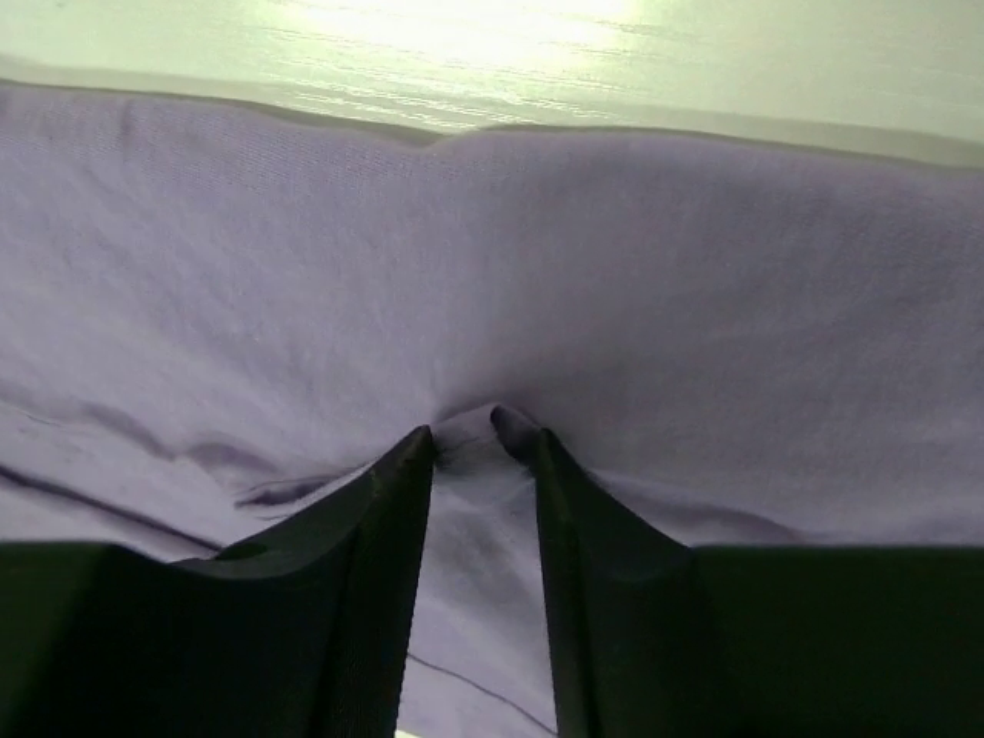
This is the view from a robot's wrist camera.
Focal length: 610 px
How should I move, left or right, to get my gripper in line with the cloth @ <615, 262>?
right
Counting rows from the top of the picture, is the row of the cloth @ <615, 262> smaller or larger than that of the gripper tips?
smaller
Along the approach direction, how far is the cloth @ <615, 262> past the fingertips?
0.3 inches
